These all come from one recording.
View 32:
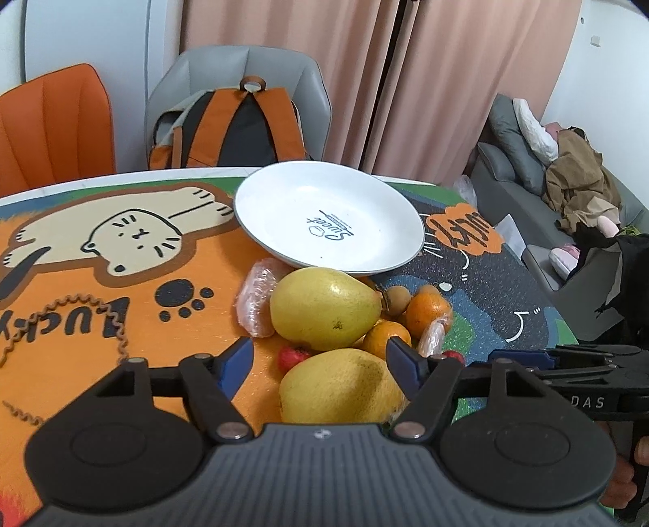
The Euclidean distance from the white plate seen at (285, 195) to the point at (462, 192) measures 182.6 cm.
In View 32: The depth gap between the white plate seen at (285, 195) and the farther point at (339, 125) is 110.5 cm.
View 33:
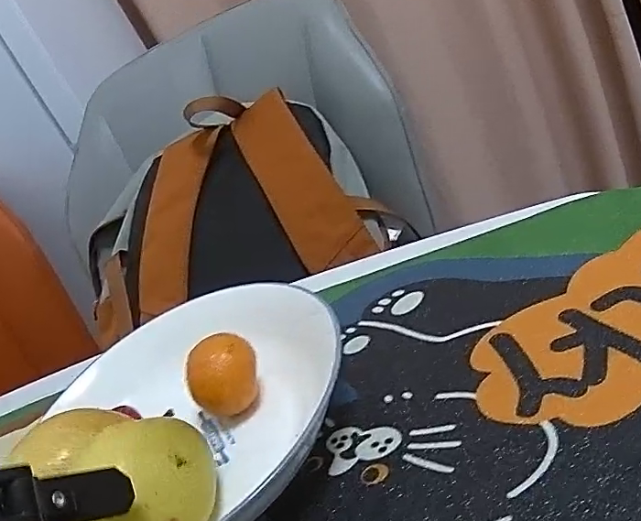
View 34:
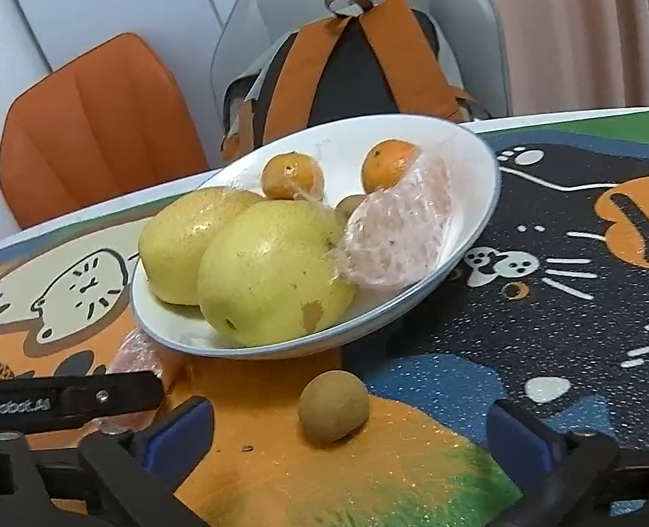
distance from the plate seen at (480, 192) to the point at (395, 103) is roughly 39.1 cm
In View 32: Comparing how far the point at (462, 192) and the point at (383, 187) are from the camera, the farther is the point at (462, 192).
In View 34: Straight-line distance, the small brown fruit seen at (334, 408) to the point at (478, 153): 15.2 cm.
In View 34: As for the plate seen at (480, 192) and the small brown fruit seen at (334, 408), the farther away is the plate.
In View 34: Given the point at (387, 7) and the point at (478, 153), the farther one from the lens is the point at (387, 7).
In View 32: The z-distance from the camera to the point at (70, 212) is 29.3 cm.
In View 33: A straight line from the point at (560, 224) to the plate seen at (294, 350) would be 17.4 cm long.
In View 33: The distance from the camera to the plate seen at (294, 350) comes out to 36.0 cm.
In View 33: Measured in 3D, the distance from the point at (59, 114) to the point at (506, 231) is 87.1 cm.
